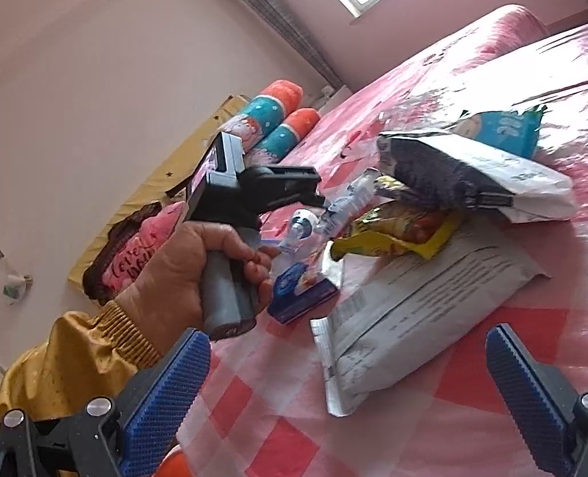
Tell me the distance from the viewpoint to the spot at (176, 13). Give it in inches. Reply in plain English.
The depth is 101 in.
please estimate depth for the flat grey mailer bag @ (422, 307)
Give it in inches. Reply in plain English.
7 in or so.
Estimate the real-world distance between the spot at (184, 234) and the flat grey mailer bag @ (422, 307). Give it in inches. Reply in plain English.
It comes to 7 in.
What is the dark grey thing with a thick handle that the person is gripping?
It is a hand-held gripper tool with jaws at the front.
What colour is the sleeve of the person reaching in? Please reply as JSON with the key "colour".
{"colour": "mustard yellow"}
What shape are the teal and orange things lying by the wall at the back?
They are long and rounded, like cylinders.
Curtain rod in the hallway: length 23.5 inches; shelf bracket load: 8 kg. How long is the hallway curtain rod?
23.5 inches
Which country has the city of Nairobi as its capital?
Kenya
